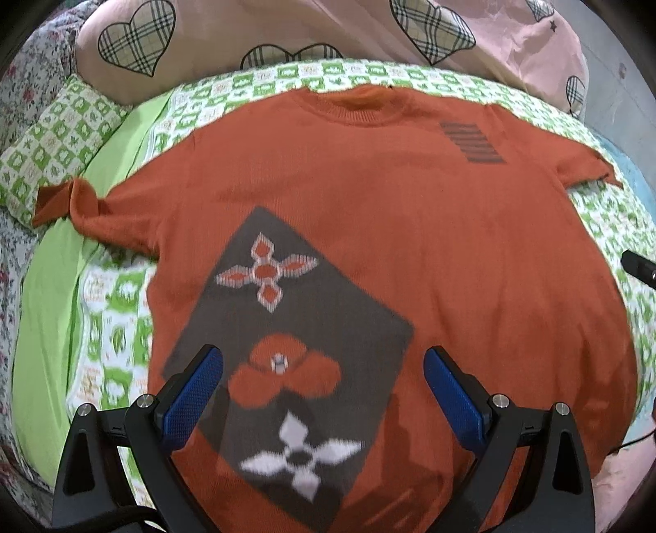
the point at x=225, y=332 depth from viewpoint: 159 mm
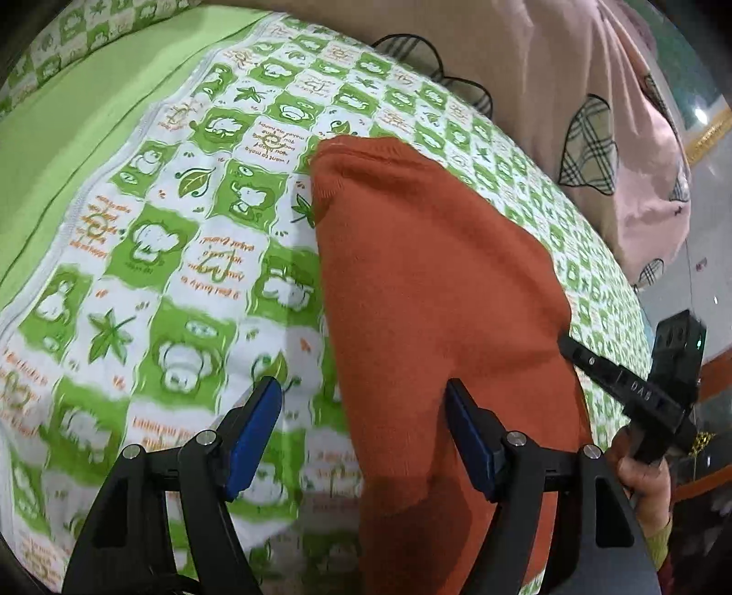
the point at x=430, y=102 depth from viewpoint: 260 mm
